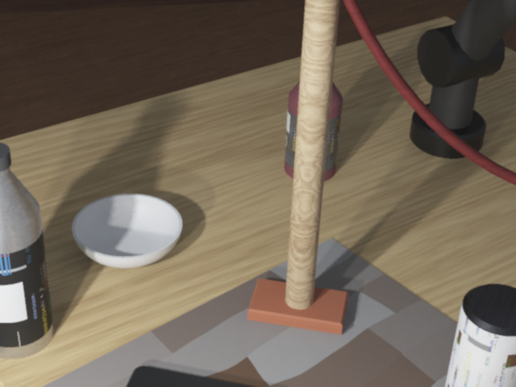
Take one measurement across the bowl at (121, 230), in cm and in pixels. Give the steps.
Physical span: about 11.6 cm
Endpoints: (72, 230), (181, 230)
Span in pixels = 181 - 72 = 109 px
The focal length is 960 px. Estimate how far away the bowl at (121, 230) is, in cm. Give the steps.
Distance from the camera = focal length * physical span / span in pixels = 960 * 11.6 / 109 = 102.2 cm
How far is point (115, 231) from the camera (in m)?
1.072
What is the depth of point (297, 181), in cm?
87.5
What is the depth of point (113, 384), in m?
0.881
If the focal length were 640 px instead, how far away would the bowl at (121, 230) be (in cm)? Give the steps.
Distance from the camera = focal length * physical span / span in pixels = 640 * 11.6 / 109 = 68.1 cm
